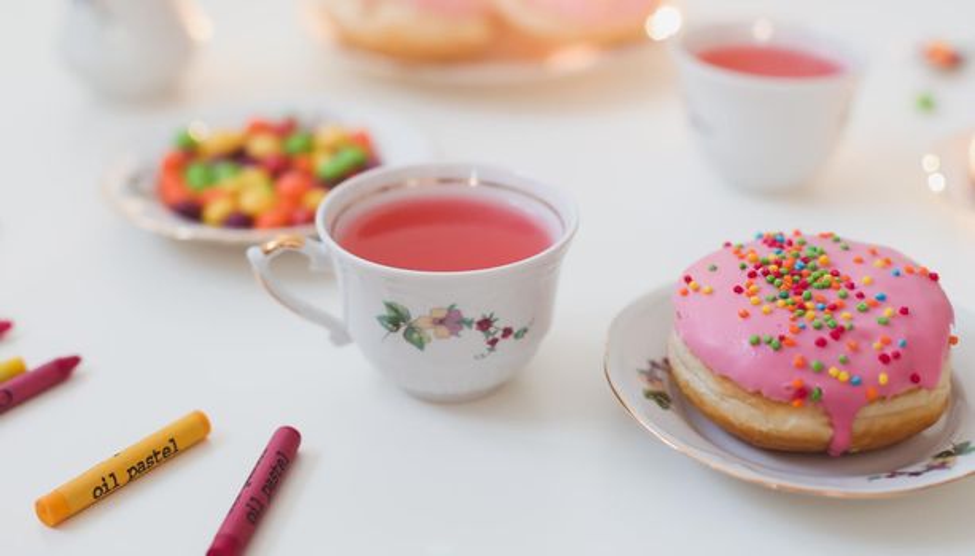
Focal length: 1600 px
| gripper opening for the pink glazed donut @ (811,343) | 9.1 cm |
| the white teacup @ (435,304) aperture needed | 8.1 cm |
| the plate of candy @ (252,167) estimated length | 14.3 cm |
| closest to lens, the plate of candy @ (252,167) or the white teacup @ (435,304) | The white teacup |
| the white ceramic plate @ (158,140) length estimate | 14.1 cm |
| proximity winner the white ceramic plate @ (158,140) vs the pink glazed donut @ (811,343) | The pink glazed donut |
